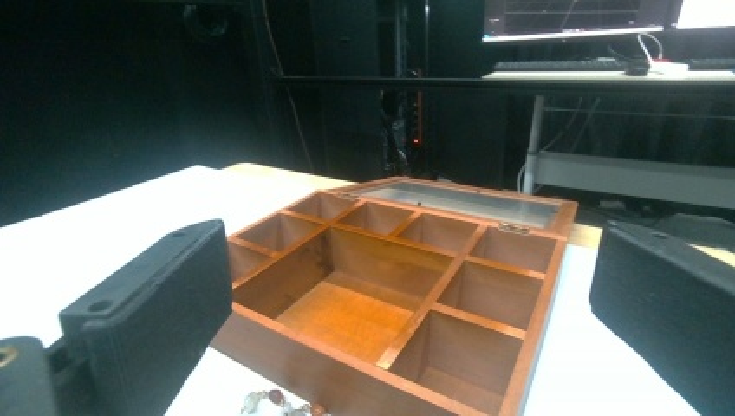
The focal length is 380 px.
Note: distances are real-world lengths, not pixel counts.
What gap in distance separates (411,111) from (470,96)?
0.423 meters

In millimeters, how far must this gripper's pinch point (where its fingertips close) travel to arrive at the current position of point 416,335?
129

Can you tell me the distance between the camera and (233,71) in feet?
4.926

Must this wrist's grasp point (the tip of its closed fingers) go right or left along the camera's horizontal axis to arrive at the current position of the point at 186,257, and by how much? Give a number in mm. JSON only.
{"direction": "left", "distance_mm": 43}

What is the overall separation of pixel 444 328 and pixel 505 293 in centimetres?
6.7

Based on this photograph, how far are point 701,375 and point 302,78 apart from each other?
4.826 ft

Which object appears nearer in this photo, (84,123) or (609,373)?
(609,373)

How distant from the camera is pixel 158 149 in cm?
130.2

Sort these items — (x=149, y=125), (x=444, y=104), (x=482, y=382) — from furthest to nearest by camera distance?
(x=444, y=104)
(x=149, y=125)
(x=482, y=382)

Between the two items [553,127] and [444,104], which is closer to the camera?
[553,127]

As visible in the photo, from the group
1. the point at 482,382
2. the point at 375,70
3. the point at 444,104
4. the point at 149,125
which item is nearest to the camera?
the point at 482,382

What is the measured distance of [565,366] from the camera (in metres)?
0.251

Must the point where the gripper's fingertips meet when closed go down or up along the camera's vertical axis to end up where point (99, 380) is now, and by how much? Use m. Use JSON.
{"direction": "down", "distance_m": 0.016}

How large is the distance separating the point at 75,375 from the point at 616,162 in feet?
5.948

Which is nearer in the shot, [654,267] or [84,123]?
[654,267]

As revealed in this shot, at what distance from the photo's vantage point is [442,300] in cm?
25.2

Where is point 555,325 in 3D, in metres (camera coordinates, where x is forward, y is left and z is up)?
(0.288, -0.145, -0.089)

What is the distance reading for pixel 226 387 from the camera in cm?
24.7

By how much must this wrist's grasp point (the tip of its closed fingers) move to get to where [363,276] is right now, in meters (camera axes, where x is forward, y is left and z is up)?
(0.231, 0.012, -0.053)

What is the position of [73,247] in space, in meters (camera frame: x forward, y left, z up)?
(0.438, 0.344, -0.045)

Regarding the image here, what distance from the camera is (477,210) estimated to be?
1.438 ft

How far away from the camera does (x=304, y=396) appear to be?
23.3 cm

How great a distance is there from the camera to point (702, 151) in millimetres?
1562

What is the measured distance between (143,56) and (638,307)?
1.460 metres

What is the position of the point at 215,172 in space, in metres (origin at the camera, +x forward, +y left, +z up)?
(0.672, 0.270, 0.066)

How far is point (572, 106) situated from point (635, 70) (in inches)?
27.12

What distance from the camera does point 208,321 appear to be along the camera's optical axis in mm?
80
